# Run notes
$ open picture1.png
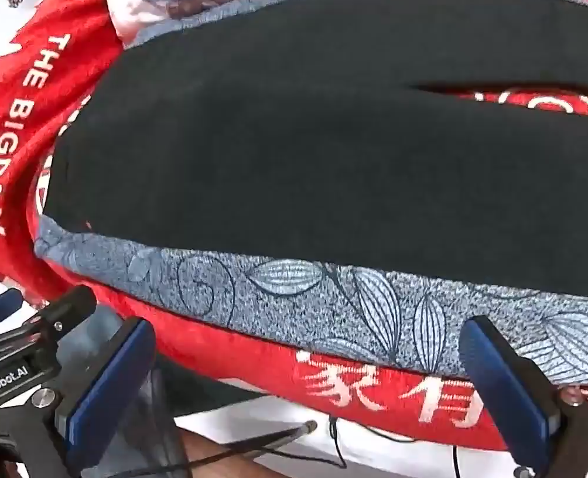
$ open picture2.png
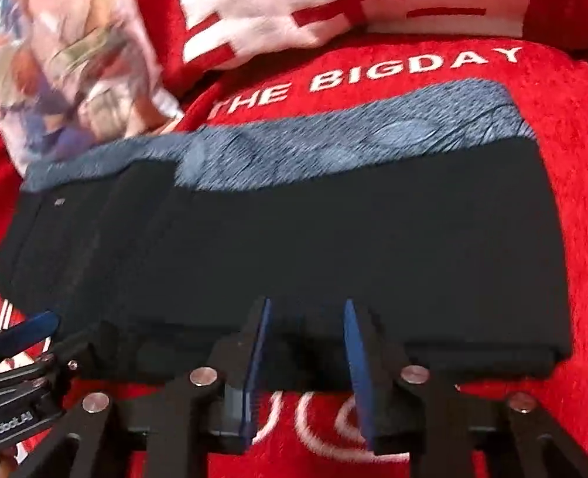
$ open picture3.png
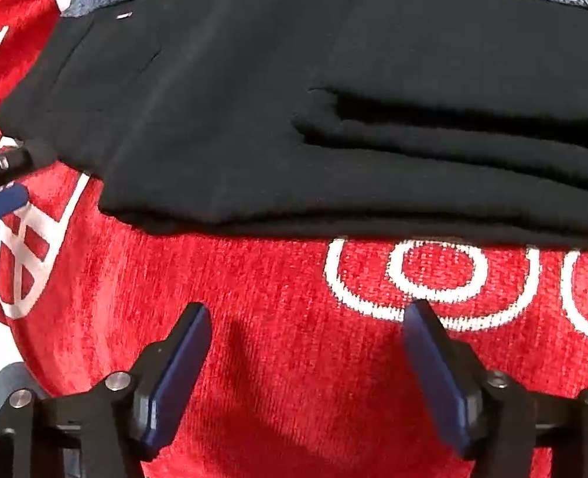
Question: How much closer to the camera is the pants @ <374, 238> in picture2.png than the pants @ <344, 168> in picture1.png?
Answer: 44 mm

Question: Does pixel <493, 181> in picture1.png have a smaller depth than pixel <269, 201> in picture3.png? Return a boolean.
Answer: false

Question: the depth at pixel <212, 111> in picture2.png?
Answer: approximately 355 mm

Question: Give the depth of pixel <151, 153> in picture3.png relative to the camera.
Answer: approximately 156 mm

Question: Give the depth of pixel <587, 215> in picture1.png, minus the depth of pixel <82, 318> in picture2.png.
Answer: -92 mm

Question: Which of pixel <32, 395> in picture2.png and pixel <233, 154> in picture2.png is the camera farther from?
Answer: pixel <233, 154> in picture2.png

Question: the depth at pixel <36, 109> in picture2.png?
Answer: approximately 334 mm

